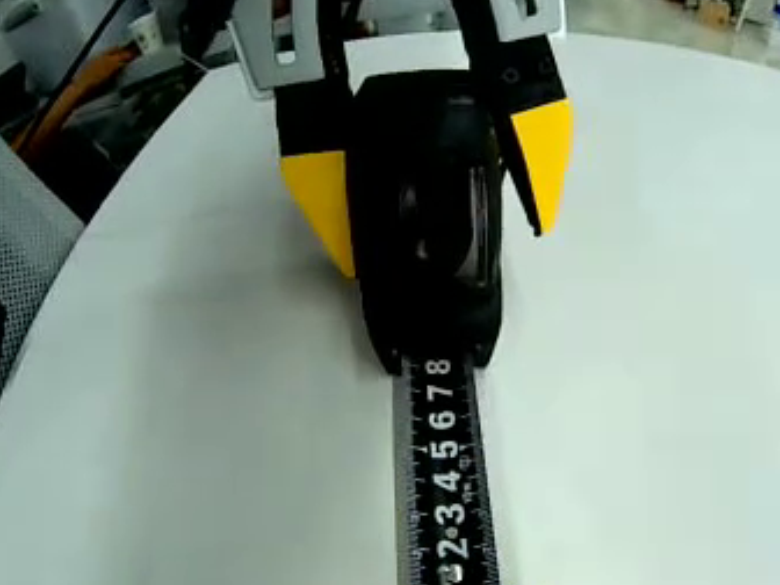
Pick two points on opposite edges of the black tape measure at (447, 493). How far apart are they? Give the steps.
Actual size ≈ 2.3 cm
Edges: (403, 498), (487, 489)
Size in the image = √((487 - 403)² + (498 - 489)²) = 84 px
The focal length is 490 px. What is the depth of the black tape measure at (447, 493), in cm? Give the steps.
Depth = focal length × actual size / size in the image = 490 × 2.3 / 84 = 13.4 cm
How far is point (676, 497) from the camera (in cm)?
14.2
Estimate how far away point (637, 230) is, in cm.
21.6
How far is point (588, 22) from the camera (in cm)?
269.4
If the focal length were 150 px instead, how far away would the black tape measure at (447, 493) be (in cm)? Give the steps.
Depth = focal length × actual size / size in the image = 150 × 2.3 / 84 = 4.1 cm
